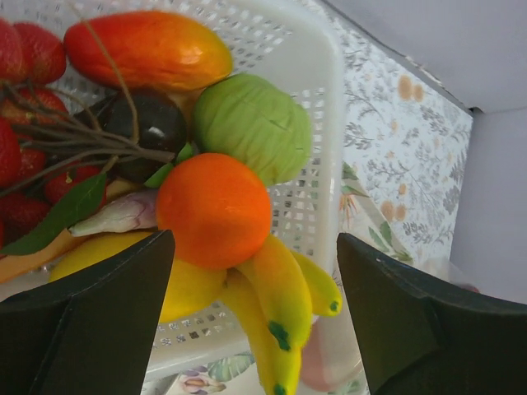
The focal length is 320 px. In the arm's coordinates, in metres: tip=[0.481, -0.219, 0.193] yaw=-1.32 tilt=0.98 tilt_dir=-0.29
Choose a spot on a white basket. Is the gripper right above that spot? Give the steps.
White basket: pixel (278, 41)
Going straight down, the gripper lands at: (206, 226)
Gap right in the picture ~ 0.099 m
Gap up in the picture ~ 0.143 m
Picture right, in the arm's axes = (cos(yaw), sin(yaw)) = (cos(-1.32), sin(-1.32)) = (0.248, -0.969)
Picture up, in the arm's axes = (-sin(yaw), cos(yaw)) = (0.969, 0.248)
Move = gap right * picture right + gap up * picture up = 0.099 * (0.248, -0.969) + 0.143 * (0.969, 0.248) = (0.163, -0.060) m
Target = tip + move = (0.481, -0.219) + (0.163, -0.060) = (0.644, -0.279) m
Length of the move = sqrt(0.163**2 + (-0.060)**2) = 0.174 m
Lined up (within 0.02 m)? 0.174 >= 0.02, so no
